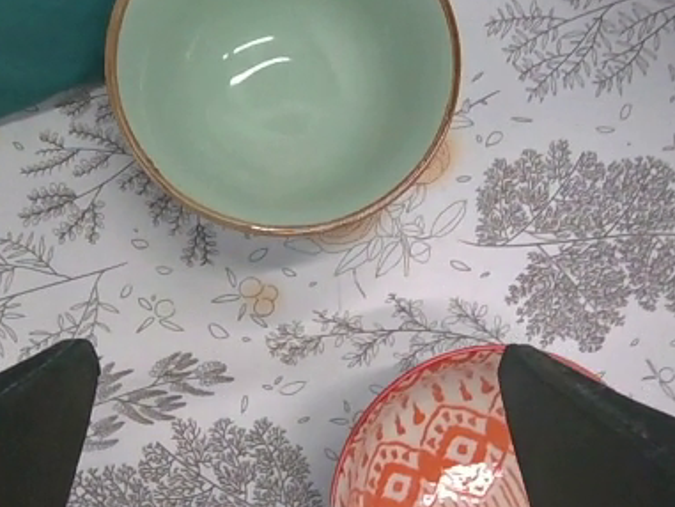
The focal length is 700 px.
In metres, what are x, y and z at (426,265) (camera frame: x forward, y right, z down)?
(0.297, 0.037, 0.005)

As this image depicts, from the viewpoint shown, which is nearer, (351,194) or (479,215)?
(351,194)

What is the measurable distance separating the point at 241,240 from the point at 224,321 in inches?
1.38

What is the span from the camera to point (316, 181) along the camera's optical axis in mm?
269

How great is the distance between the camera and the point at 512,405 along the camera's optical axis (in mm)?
144

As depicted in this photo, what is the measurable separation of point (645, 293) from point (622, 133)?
0.070 meters

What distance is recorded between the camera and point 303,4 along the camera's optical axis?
10.47 inches

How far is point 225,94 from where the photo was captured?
27.0cm

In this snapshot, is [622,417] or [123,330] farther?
[123,330]

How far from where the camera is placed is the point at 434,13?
0.243 m

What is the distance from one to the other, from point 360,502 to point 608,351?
0.125 m

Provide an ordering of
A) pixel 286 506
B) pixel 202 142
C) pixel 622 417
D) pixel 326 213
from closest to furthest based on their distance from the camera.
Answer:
pixel 622 417 → pixel 326 213 → pixel 202 142 → pixel 286 506

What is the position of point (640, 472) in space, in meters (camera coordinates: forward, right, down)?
(0.091, 0.039, 0.028)

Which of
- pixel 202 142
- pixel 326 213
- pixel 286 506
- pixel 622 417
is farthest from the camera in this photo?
pixel 286 506

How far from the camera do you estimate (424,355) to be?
293 millimetres

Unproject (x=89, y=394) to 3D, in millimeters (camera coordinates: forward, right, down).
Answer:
(147, -54, 30)

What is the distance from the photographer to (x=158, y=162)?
0.767 feet

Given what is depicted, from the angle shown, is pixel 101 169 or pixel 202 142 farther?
pixel 101 169

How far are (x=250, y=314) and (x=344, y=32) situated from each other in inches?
4.67

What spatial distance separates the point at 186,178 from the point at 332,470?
0.441 ft

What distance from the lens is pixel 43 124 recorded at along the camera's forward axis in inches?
11.43

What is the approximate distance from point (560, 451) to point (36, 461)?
8.9 cm

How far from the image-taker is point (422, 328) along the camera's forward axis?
0.966ft
